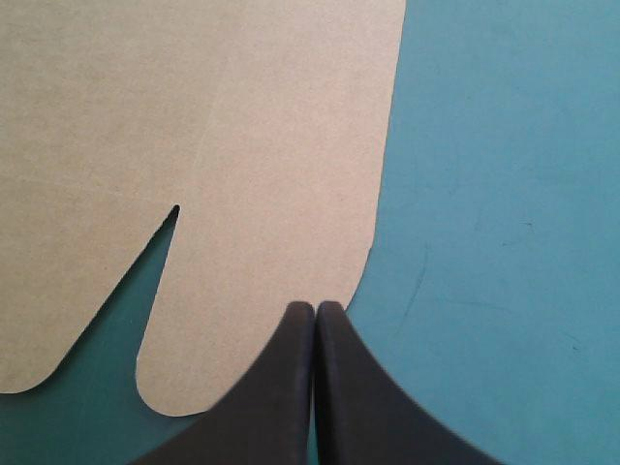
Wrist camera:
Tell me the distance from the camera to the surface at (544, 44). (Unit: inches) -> Roughly 11.7 inches from the viewpoint.
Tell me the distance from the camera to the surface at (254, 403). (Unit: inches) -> Roughly 2.9 inches from the viewpoint.
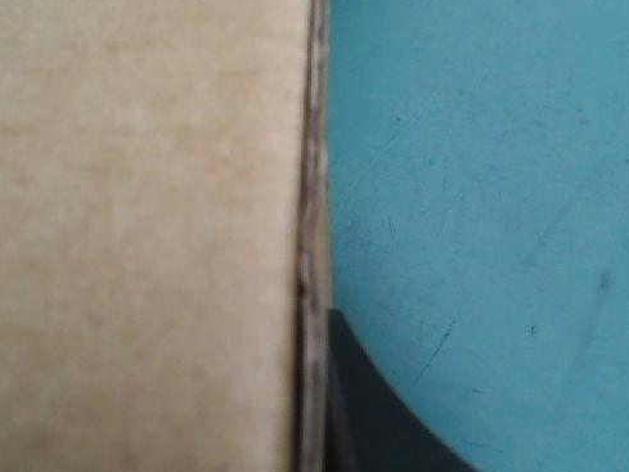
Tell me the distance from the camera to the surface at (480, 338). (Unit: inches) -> Roughly 11.2 inches from the viewpoint.
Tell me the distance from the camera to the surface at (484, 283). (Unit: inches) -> Roughly 11.4 inches from the viewpoint.
